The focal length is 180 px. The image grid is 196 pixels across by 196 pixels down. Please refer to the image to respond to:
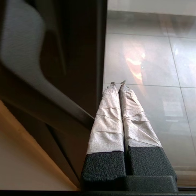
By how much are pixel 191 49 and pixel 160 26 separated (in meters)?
0.407

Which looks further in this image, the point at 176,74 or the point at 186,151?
the point at 176,74

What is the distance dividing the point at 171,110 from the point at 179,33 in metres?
0.935

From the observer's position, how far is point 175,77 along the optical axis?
4.816 feet

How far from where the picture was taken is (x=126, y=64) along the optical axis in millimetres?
1546

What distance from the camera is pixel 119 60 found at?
5.153ft

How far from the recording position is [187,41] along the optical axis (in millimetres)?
1725

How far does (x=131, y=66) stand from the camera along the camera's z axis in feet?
5.021

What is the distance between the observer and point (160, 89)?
140.0 cm

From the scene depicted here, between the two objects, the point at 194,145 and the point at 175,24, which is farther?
the point at 175,24

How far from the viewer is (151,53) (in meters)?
1.623

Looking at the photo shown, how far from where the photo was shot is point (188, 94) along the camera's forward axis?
4.522ft

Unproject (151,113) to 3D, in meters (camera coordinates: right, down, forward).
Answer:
(0.393, 0.114, 1.279)

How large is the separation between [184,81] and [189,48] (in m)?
0.436

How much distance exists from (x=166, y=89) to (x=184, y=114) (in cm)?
23.9

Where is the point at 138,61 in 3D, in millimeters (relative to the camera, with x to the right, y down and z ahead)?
(358, -323, 1565)

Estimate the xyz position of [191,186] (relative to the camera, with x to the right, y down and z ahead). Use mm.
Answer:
(556, 527, 1021)

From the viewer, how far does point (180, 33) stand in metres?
1.788

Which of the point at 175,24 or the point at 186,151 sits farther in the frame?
the point at 175,24

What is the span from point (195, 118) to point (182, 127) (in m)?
0.138

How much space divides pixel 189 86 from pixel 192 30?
77.0cm
